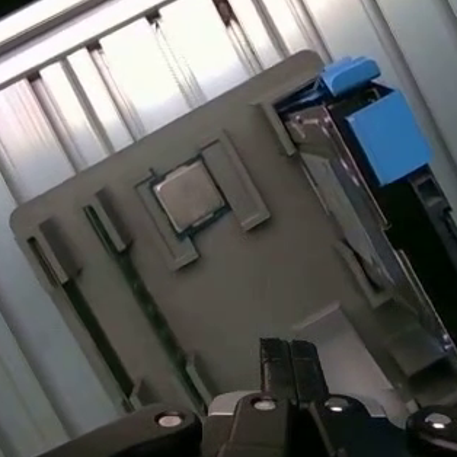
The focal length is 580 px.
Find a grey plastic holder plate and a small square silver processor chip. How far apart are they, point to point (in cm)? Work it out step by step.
Grey plastic holder plate: pixel (235, 274), depth ≈ 34.1 cm
Small square silver processor chip: pixel (188, 195), depth ≈ 33.2 cm
Difference across the image ≈ 5.4 cm
Depth difference = 34.1 - 33.2 = 0.9 cm
Distance = √(difference across the image² + depth difference²) = √(5.4² + 0.9²) = 5.5 cm
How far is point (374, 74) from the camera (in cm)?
18.3
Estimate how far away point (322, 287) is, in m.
0.344
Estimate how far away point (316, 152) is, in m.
0.258
